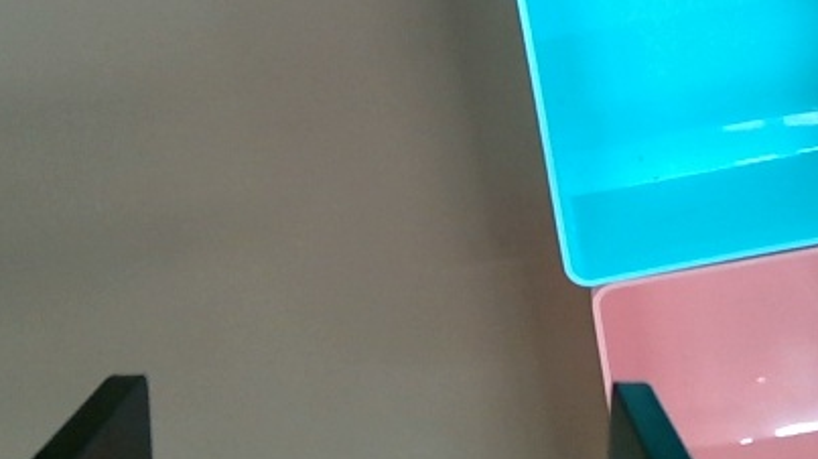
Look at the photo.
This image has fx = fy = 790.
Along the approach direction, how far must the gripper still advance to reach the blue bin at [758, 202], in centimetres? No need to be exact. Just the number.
33
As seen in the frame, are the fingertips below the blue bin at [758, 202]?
yes
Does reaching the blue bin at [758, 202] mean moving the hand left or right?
right
